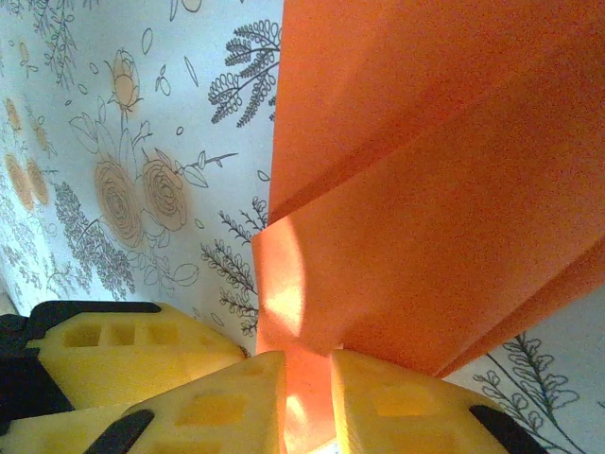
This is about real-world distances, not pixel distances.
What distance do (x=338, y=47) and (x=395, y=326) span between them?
56mm

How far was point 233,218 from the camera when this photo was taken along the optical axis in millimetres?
109

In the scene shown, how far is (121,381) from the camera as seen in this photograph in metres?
0.12

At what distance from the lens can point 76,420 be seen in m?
0.09

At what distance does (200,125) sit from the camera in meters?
0.10

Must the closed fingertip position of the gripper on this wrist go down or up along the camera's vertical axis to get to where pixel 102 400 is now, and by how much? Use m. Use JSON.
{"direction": "down", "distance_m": 0.021}

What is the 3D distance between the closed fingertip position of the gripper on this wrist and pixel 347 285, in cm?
2.7

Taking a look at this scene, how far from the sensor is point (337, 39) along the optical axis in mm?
68

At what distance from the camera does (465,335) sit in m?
0.07

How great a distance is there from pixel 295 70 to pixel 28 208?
0.26 m

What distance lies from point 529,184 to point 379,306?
3.7 centimetres

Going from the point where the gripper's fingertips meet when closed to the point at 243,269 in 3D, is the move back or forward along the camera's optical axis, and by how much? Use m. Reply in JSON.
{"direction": "forward", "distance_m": 0.020}

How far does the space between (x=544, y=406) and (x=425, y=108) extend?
58 millimetres

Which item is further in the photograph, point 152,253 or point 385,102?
point 152,253

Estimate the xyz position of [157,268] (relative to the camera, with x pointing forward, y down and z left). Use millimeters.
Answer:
(153, 17, 61)

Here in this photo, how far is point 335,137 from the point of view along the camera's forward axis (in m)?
0.07

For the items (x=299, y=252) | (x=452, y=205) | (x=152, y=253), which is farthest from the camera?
(x=152, y=253)

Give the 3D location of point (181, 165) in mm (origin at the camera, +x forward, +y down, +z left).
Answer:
(117, -20, 40)

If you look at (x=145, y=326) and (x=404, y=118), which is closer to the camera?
(x=404, y=118)

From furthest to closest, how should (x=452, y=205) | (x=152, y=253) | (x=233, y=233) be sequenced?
(x=152, y=253), (x=233, y=233), (x=452, y=205)

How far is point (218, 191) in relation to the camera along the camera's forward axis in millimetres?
109

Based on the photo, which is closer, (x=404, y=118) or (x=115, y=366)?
(x=404, y=118)

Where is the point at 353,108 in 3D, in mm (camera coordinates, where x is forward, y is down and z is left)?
(70, -22, -9)

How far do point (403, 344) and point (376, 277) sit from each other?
16 mm

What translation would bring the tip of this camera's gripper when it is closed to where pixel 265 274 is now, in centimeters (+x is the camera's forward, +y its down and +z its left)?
(0.6, -2.3, 1.2)

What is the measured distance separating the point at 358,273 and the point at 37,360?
0.10 metres

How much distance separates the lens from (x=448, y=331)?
0.07 m
